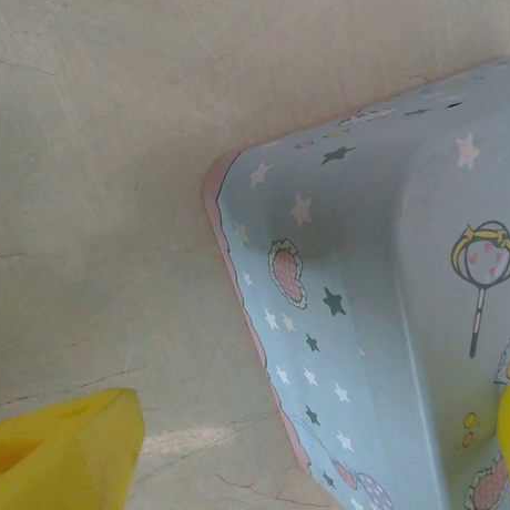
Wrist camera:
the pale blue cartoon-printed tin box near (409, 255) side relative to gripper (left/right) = right
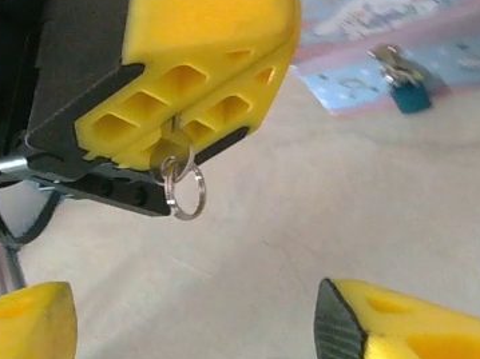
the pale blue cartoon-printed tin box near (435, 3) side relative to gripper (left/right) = right
